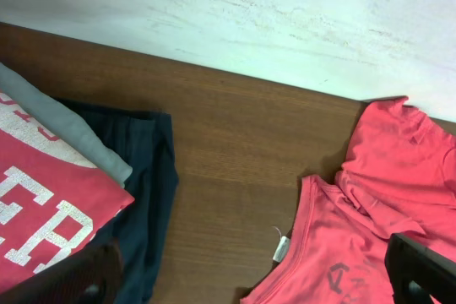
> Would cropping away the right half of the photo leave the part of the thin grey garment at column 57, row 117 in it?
yes
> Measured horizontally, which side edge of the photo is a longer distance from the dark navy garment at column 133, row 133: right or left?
right
